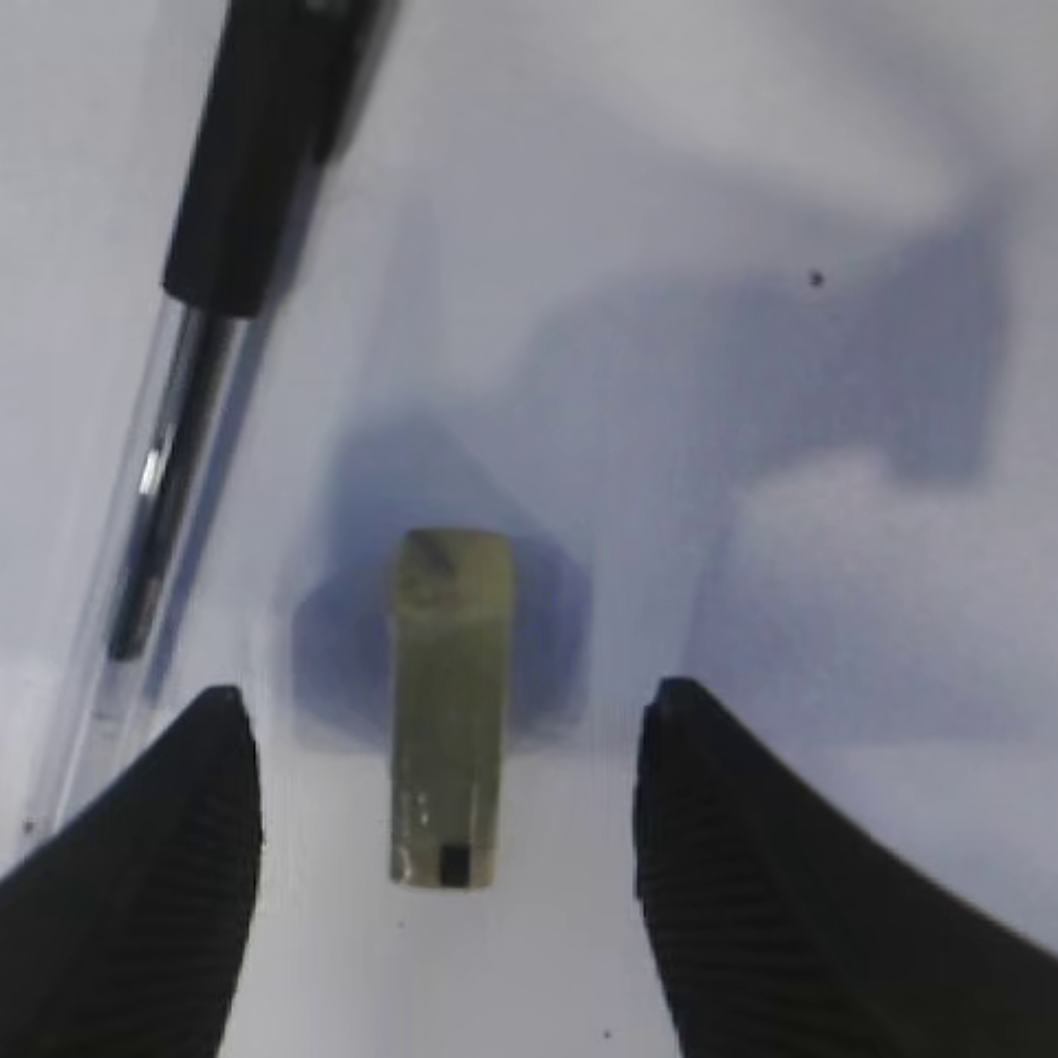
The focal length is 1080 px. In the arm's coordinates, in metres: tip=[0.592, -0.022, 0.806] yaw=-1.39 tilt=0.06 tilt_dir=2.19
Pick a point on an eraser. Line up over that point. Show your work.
Eraser: at (448, 702)
Where the gripper would land: (441, 714)
Gap right in the picture ≈ 0.002 m
Gap up in the picture ≈ 0.009 m
Picture right, in the arm's axes = (cos(yaw), sin(yaw)) = (cos(-1.39), sin(-1.39)) = (0.180, -0.984)
Picture up, in the arm's axes = (-sin(yaw), cos(yaw)) = (0.984, 0.180)
Move = gap right · picture right + gap up · picture up = 0.002 · (0.180, -0.984) + 0.009 · (0.984, 0.180) = (0.009, 0.000) m
New position = tip + move = (0.592, -0.022) + (0.009, 0.000) = (0.601, -0.022) m
Length of the move = √(0.009² + 0.000²) = 0.009 m
Lined up before the move (within 0.02 m)? 0.009 < 0.02, so yes
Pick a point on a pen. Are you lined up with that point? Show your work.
Pen: at (195, 397)
Where the gripper would land: (441, 714)
Gap right in the picture ≈ -0.026 m
Gap up in the picture ≈ 0.033 m
Picture right, in the arm's axes = (cos(yaw), sin(yaw)) = (cos(-1.39), sin(-1.39)) = (0.180, -0.984)
Picture up, in the arm's axes = (-sin(yaw), cos(yaw)) = (0.984, 0.180)
Move = gap right · picture right + gap up · picture up = -0.026 · (0.180, -0.984) + 0.033 · (0.984, 0.180) = (0.028, 0.032) m
New position = tip + move = (0.592, -0.022) + (0.028, 0.032) = (0.620, 0.010) m
Length of the move = √(0.028² + 0.032²) = 0.043 m
Lined up (within 0.02 m)? 0.043 ≥ 0.02, so no
